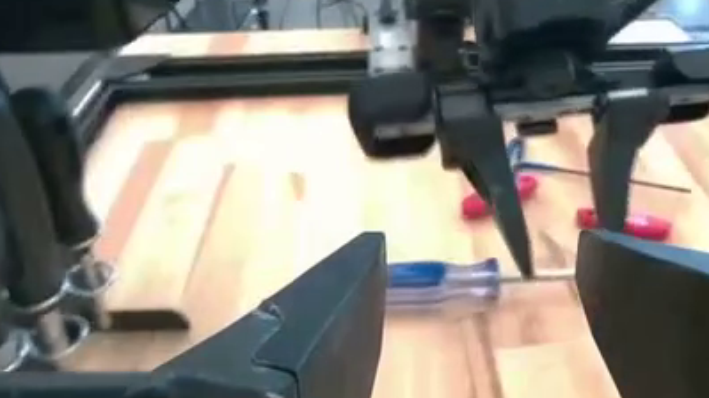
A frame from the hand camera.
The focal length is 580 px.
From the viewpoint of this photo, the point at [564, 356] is 38 centimeters away.
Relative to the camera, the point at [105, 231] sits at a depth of 51 centimeters.
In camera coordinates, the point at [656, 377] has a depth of 8 centimeters.
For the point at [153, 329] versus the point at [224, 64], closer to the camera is the point at [153, 329].
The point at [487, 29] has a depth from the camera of 25 centimeters.
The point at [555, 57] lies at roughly 25 centimeters from the camera.
